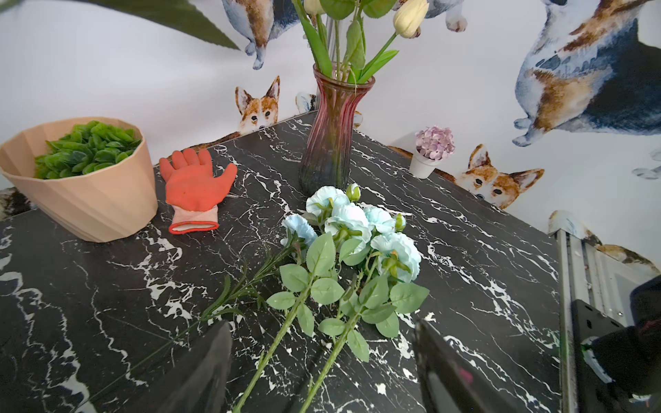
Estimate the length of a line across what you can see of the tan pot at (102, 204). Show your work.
Real size ≈ 15.8 cm
Opposite edges: (66, 119), (90, 240)
Size in the image = sqrt((90 - 66)^2 + (240 - 119)^2) = 123 px
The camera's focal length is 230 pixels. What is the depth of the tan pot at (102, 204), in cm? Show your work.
Distance = focal length * real size / size in the image = 230 * 15.8 / 123 = 29.5 cm
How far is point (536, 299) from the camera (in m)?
0.390
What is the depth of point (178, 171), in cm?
41.1
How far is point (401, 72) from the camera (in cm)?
61.4
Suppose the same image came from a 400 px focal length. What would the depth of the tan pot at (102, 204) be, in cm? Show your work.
Distance = focal length * real size / size in the image = 400 * 15.8 / 123 = 51.4 cm
